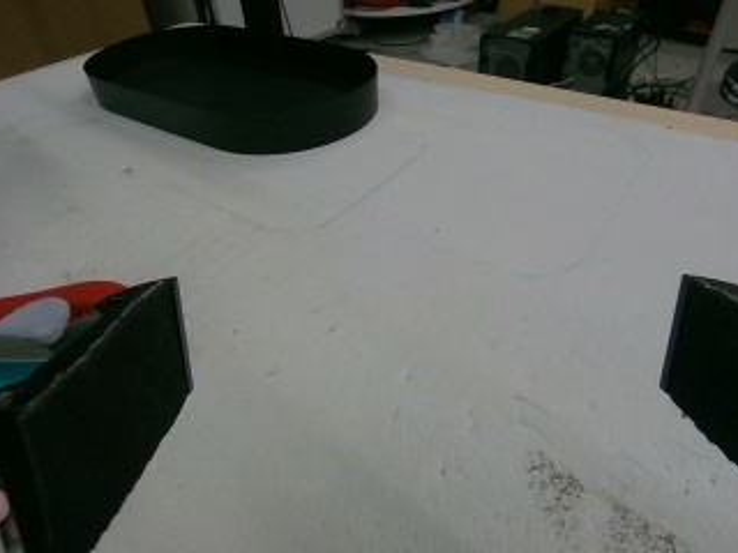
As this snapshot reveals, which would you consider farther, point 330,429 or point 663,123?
point 663,123

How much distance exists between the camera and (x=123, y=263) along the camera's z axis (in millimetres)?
270

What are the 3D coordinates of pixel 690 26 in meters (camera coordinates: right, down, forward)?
(1.483, -1.154, 2.284)

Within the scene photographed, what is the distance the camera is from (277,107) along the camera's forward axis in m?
0.420

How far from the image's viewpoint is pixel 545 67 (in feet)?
4.988

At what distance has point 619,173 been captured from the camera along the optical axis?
30.6 centimetres

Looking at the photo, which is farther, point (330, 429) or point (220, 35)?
point (220, 35)

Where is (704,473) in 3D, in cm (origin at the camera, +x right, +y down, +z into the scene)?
(11.1, 6.5, 16.4)

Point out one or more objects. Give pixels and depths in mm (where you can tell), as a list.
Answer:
- tray (238, 79): 478 mm
- red strap (10, 305)

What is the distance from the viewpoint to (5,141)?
0.407m

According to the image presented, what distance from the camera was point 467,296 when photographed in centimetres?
23.5

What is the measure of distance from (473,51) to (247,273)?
2329 millimetres

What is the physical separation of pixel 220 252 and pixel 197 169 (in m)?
0.103

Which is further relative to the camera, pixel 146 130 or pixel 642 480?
pixel 146 130

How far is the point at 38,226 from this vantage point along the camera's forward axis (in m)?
0.304

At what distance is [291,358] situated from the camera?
21.2cm

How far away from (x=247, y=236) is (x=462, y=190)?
130mm

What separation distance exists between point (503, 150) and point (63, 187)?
300 mm
